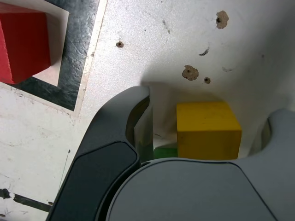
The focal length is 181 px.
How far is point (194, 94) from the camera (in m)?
0.141
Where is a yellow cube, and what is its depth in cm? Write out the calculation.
Pixel: (208, 131)
Opposite edges: (177, 131), (241, 131)
Size in the image = 241 - 177 = 64 px
Real size ≈ 3.9 cm
Distance = focal length · real size / size in the image = 181 · 3.9 / 64 = 11.0 cm
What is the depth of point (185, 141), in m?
0.114
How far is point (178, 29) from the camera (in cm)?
12.0
